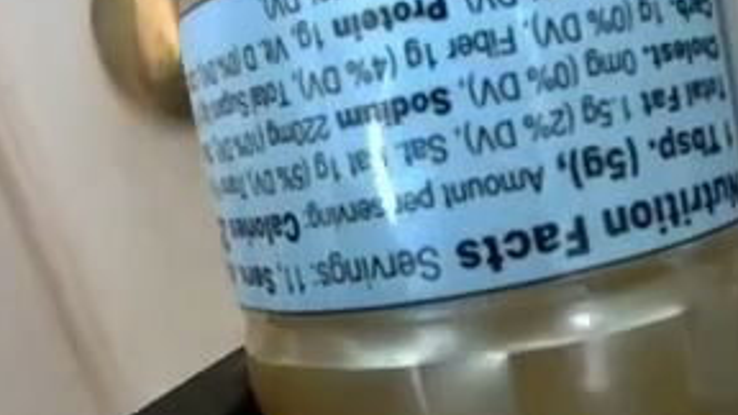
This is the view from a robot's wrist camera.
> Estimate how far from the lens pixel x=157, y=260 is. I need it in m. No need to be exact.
0.24
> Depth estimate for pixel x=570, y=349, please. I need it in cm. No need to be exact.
7
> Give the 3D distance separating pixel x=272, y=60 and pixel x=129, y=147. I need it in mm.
174
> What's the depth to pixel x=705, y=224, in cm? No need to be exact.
7
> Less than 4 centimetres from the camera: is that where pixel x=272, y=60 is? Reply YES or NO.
NO
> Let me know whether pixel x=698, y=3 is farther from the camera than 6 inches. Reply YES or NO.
NO
